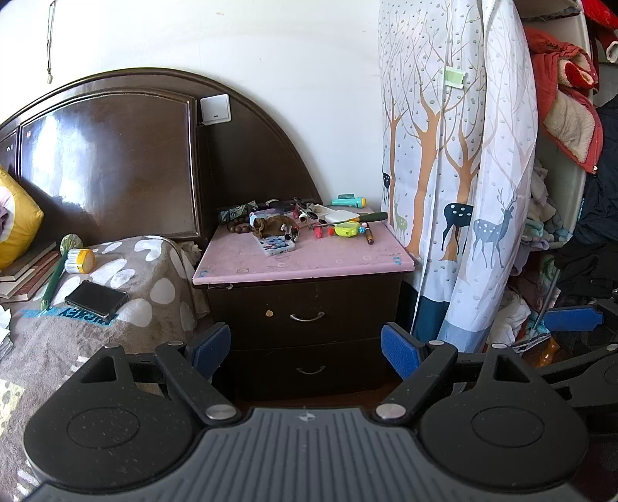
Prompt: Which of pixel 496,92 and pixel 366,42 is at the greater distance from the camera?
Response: pixel 366,42

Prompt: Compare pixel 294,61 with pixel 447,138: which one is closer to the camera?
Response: pixel 447,138

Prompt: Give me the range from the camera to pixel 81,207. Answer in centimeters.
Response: about 66.8 cm

